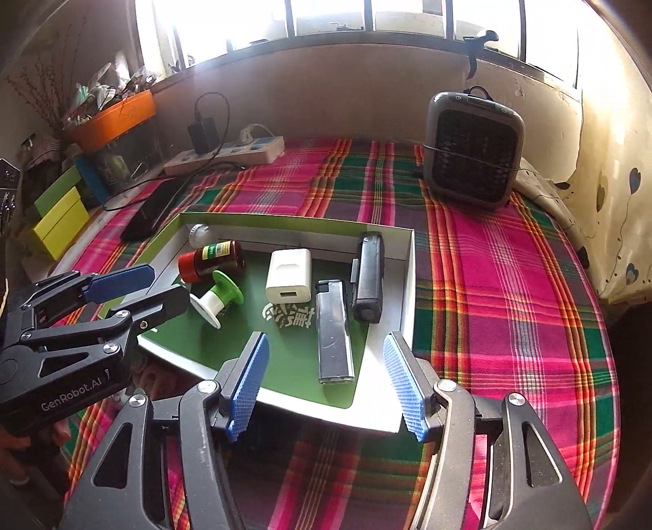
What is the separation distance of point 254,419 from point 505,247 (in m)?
0.279

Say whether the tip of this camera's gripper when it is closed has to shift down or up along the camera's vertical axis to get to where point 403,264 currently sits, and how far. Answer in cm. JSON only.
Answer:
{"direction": "up", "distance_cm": 4.4}

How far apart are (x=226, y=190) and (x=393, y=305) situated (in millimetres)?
274

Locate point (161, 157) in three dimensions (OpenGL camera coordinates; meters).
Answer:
(-0.439, 0.314, -0.521)

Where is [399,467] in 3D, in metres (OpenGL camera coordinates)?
(0.044, -0.113, -0.109)

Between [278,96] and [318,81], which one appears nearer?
[318,81]

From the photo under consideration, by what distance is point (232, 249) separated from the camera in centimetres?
19.3

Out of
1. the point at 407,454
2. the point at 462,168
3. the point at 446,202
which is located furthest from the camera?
the point at 446,202

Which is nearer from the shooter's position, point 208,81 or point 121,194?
point 208,81

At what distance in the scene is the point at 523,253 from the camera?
0.208 m

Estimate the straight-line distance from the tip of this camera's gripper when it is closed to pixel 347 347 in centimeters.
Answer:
2.9

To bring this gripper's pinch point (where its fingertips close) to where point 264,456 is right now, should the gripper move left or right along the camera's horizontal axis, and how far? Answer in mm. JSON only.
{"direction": "left", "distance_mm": 37}

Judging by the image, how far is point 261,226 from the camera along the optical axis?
22.4 centimetres

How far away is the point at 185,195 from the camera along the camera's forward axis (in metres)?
0.344

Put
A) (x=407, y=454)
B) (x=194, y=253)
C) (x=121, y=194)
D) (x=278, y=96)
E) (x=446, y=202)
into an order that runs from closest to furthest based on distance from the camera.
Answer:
1. (x=407, y=454)
2. (x=194, y=253)
3. (x=446, y=202)
4. (x=278, y=96)
5. (x=121, y=194)

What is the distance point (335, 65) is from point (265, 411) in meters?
0.492

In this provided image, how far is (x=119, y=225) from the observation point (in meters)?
0.321

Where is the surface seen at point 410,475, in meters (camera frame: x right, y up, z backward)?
(0.050, -0.117, -0.104)

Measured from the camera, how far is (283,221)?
0.701ft

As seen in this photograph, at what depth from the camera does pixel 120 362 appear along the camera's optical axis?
7.1 centimetres

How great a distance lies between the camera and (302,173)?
0.342m

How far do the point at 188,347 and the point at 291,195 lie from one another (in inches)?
8.42

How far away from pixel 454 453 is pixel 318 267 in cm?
17.8

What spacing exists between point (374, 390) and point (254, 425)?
0.260ft

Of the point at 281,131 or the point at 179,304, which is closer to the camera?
the point at 179,304

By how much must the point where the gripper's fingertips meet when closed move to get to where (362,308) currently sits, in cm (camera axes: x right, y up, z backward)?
(2.4, 1.4, -3.1)

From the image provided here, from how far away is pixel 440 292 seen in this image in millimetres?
187
